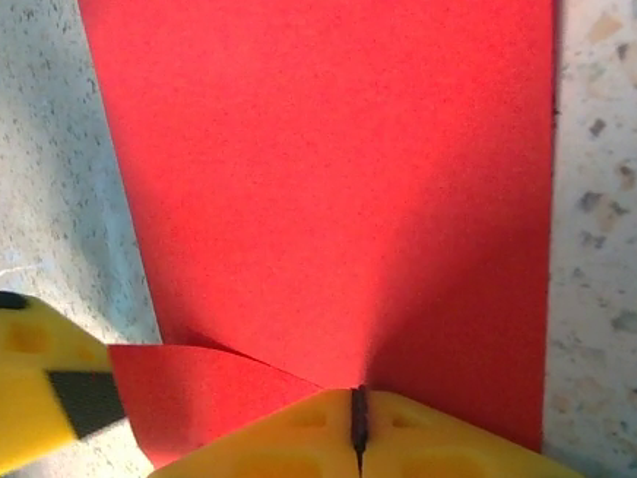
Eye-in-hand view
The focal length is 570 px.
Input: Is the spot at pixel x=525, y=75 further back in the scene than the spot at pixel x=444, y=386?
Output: no
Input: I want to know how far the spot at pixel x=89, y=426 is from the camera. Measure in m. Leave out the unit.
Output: 0.156
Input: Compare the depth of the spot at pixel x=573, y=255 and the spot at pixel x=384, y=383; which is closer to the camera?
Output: spot at pixel x=573, y=255
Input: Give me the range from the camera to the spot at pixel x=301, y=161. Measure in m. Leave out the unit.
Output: 0.093
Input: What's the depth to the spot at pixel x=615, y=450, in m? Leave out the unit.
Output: 0.064
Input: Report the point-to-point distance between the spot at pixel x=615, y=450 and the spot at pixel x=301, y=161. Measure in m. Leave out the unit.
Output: 0.059
